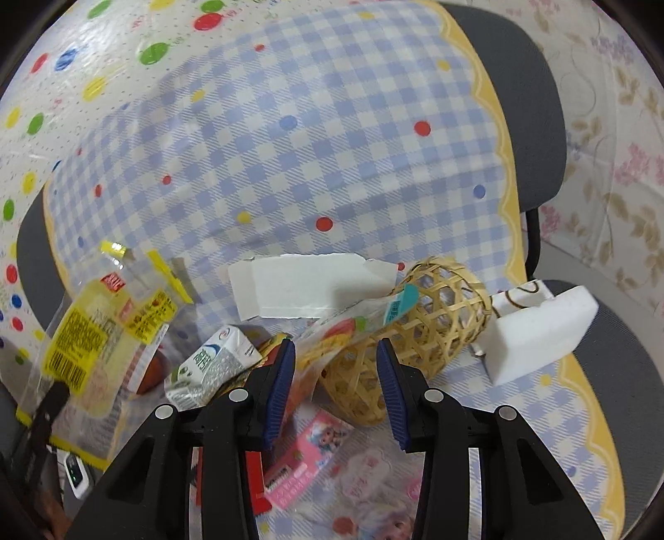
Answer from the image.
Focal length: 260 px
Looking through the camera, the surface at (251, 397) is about 7.6 cm away.
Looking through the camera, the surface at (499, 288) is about 25.5 cm away.
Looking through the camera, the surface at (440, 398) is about 7.2 cm away.
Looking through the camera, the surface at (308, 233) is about 23.6 cm away.
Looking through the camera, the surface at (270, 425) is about 7.0 cm away.
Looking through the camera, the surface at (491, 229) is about 23.5 cm away.
